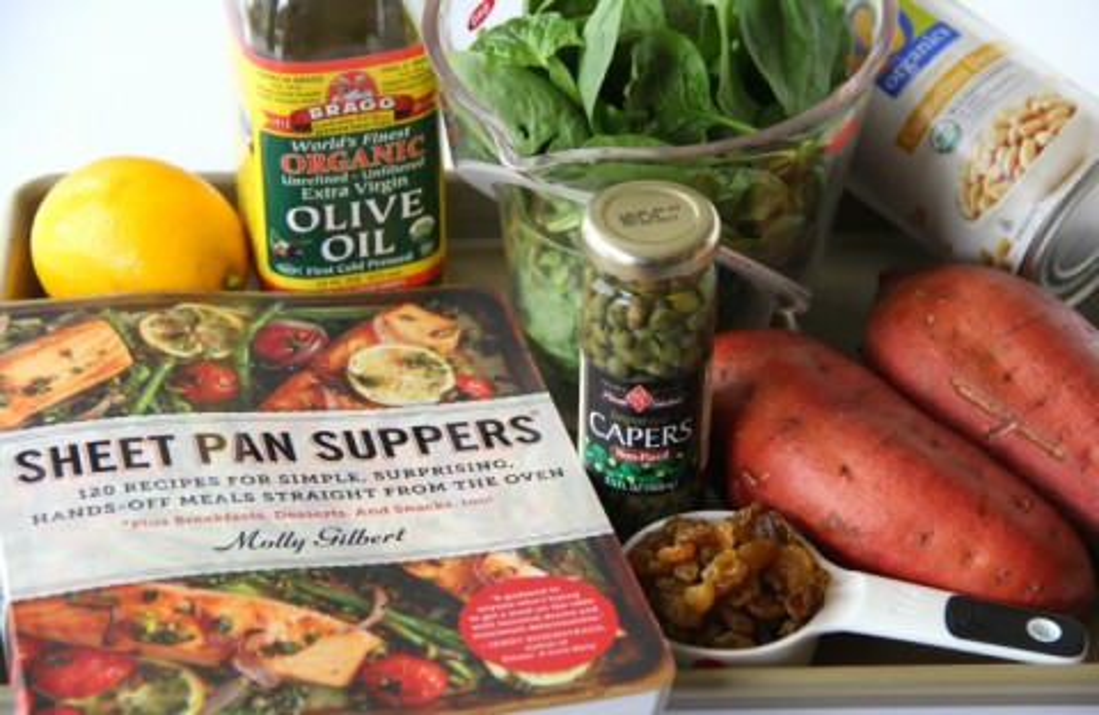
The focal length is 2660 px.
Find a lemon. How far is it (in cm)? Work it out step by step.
Location: (136, 232)
Opposite edges: (30, 230), (246, 234)
Span in the image = √((246 − 30)² + (234 − 230)²) = 216 px
Physical span ≈ 7.8 cm
Distance = focal length × physical span ÷ span in the image = 2660 × 7.8 ÷ 216 = 96.1 cm
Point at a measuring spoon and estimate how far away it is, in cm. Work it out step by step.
Location: (905, 622)
Opposite edges: (626, 548), (1084, 631)
Span in the image = √((1084 − 626)² + (631 − 548)²) = 465 px
Physical span ≈ 15.0 cm
Distance = focal length × physical span ÷ span in the image = 2660 × 15.0 ÷ 465 = 85.8 cm
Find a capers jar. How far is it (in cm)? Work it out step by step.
Location: (646, 347)
Opposite edges: (642, 525), (651, 182)
Span in the image = √((651 − 642)² + (525 − 182)²) = 343 px
Physical span ≈ 11.2 cm
Distance = focal length × physical span ÷ span in the image = 2660 × 11.2 ÷ 343 = 86.9 cm
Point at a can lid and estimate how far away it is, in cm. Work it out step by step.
Location: (651, 230)
Opposite edges: (580, 230), (720, 230)
Span in the image = 720 − 580 = 140 px
Physical span ≈ 4.5 cm
Distance = focal length × physical span ÷ span in the image = 2660 × 4.5 ÷ 140 = 85.5 cm
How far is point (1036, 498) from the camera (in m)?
0.89
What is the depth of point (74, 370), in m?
0.91
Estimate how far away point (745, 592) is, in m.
0.86
